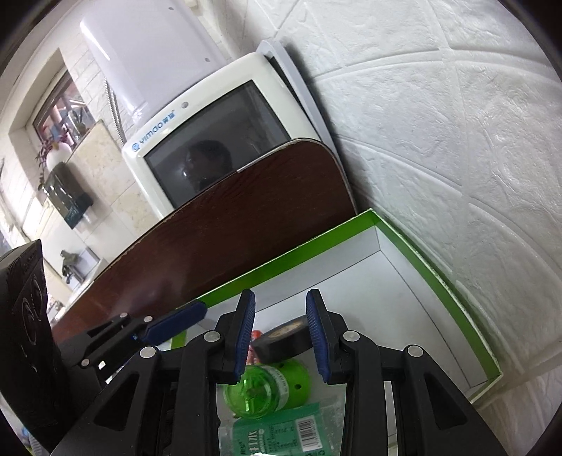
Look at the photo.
Give me the depth of the spot at (354, 355). Use inches.
=> 2.6 inches
depth check: the spot at (280, 168) beyond the spot at (367, 70)? True or false?
=> True
Work out how far the spot at (392, 336) is from the camera's viewpoint. Use inches.
=> 6.9 inches
How far is the spot at (377, 234) from me, looking through this camera in inches?
=> 9.3 inches
Check if the spot at (246, 422) is closer to camera than the spot at (115, 161). True or false?
=> True
The spot at (246, 422) to the spot at (280, 168), how far in inches?
=> 8.8 inches
How far off is the spot at (367, 70) from the spot at (354, 355) in inches?
=> 6.3 inches
